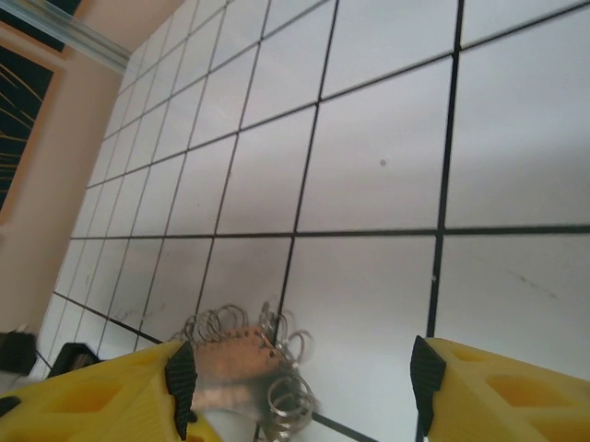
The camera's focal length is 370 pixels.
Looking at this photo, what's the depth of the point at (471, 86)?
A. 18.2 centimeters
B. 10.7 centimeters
A.
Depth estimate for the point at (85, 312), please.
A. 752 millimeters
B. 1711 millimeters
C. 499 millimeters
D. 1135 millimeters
C.
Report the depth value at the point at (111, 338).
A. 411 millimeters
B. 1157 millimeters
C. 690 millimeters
A.
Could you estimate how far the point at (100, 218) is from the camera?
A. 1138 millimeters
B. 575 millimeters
B.
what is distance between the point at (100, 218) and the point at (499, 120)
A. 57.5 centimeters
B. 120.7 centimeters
A.
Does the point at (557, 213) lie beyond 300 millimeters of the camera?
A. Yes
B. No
B.
